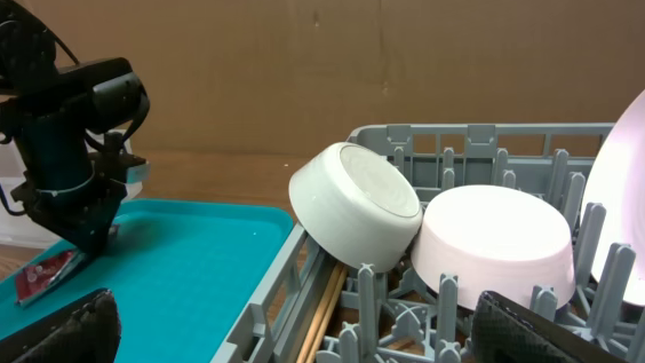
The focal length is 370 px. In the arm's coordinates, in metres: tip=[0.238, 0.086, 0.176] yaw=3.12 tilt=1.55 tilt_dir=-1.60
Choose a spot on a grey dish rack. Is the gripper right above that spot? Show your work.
Grey dish rack: pixel (255, 356)
Where the gripper would land: below the image
Error right in the image ≈ -0.035 m
Error up in the image ≈ 0.074 m
Image right, in the arm's axes = (cos(yaw), sin(yaw)) = (cos(3.12), sin(3.12)) = (-1.000, 0.022)
Image up, in the arm's axes = (-sin(yaw), cos(yaw)) = (-0.022, -1.000)
Move = error right × image right + error up × image up = -0.035 × (-1.000, 0.022) + 0.074 × (-0.022, -1.000) = (0.033, -0.075) m
Goal = tip + move = (0.238, 0.086) + (0.033, -0.075) = (0.271, 0.011) m
Length of the move = √(0.033² + (-0.075)²) = 0.082 m
Lined up (within 0.02 m)? 0.082 ≥ 0.02, so no
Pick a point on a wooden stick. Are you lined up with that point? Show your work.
Wooden stick: pixel (318, 316)
Where the gripper would land: below the image
Error right in the image ≈ 0.000 m
Error up in the image ≈ 0.144 m
Image right, in the arm's axes = (cos(yaw), sin(yaw)) = (cos(3.12), sin(3.12)) = (-1.000, 0.022)
Image up, in the arm's axes = (-sin(yaw), cos(yaw)) = (-0.022, -1.000)
Move = error right × image right + error up × image up = 0.000 × (-1.000, 0.022) + 0.144 × (-0.022, -1.000) = (-0.003, -0.144) m
Goal = tip + move = (0.238, 0.086) + (-0.003, -0.144) = (0.235, -0.058) m
Length of the move = √((-0.003)² + (-0.144)²) = 0.144 m
Lined up (within 0.02 m)? 0.144 ≥ 0.02, so no
